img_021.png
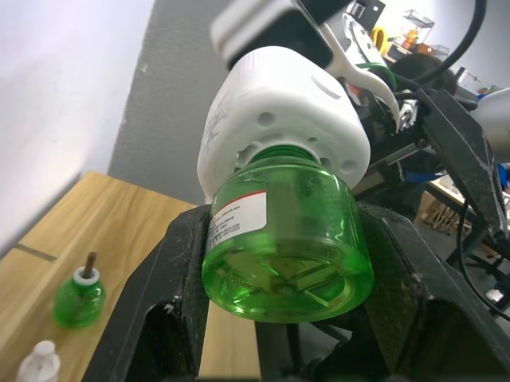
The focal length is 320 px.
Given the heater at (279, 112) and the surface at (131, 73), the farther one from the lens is the surface at (131, 73).
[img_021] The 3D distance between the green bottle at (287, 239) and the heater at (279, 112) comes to 4cm.
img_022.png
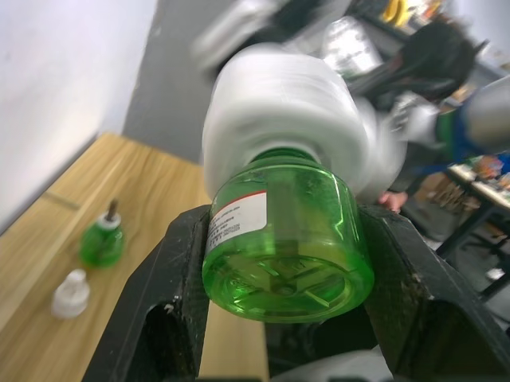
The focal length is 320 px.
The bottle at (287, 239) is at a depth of 6cm.
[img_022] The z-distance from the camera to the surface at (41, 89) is 29cm.
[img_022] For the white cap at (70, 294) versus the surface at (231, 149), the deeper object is the white cap at (70, 294).
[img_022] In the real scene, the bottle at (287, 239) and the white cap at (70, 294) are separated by 27cm, point to point.
